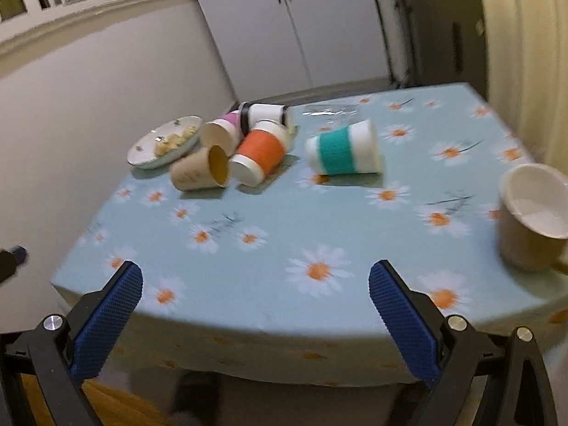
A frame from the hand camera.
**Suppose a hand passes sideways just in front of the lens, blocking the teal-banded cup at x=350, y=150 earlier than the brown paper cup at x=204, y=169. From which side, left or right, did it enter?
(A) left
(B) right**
(B)

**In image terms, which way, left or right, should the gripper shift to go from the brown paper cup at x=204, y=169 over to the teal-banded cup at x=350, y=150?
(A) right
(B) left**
(A)

